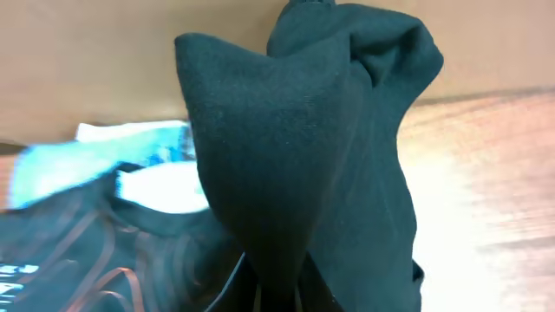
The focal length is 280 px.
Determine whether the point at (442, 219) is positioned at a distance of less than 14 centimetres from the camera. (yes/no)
no
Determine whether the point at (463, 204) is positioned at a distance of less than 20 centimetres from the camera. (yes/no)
no
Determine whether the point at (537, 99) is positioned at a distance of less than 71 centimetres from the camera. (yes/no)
yes
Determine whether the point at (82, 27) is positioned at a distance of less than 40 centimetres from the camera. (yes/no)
yes
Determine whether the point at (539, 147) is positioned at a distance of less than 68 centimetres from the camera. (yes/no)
yes
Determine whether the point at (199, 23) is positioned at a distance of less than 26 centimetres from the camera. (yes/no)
yes
